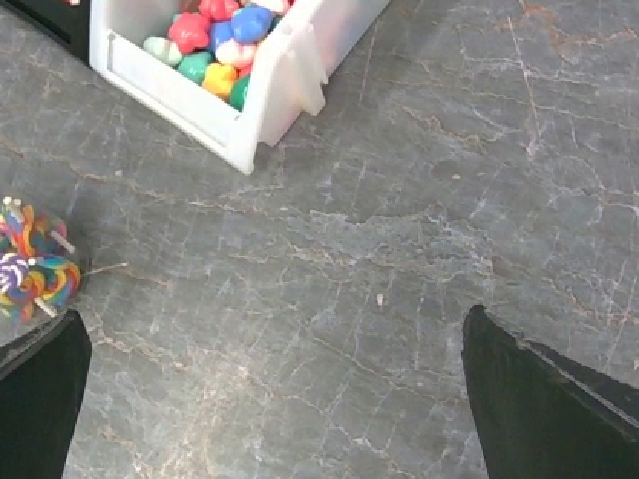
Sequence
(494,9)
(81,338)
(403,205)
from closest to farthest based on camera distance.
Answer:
1. (81,338)
2. (403,205)
3. (494,9)

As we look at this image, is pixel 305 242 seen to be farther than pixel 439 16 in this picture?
No

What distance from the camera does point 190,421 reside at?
329 millimetres

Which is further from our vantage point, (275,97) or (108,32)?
(108,32)

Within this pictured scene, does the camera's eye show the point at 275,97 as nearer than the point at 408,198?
Yes

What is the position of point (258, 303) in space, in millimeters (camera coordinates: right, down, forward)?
(-32, 33, 342)

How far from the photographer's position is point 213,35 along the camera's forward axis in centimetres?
37.8

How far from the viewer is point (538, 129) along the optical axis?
1.134 ft

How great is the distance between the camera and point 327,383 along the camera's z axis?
32.4 centimetres

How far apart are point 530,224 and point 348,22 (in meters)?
0.140

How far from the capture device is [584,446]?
0.302ft

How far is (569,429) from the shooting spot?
0.097 meters

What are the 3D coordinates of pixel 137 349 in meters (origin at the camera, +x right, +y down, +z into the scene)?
(-0.097, 0.059, 0.345)

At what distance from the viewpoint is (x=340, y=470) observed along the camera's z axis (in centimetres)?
31.0

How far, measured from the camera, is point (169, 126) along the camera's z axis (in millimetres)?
385

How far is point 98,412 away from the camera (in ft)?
1.110

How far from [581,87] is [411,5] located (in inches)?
4.11

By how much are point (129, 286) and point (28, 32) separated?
0.196m

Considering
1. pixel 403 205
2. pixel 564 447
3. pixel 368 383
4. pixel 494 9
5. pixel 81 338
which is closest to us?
pixel 564 447

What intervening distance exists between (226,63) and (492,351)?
0.924 feet

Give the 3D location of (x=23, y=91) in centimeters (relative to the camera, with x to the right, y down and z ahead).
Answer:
(-18.8, -9.5, 41.2)

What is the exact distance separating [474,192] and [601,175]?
6.1 cm

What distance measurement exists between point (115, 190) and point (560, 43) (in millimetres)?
257
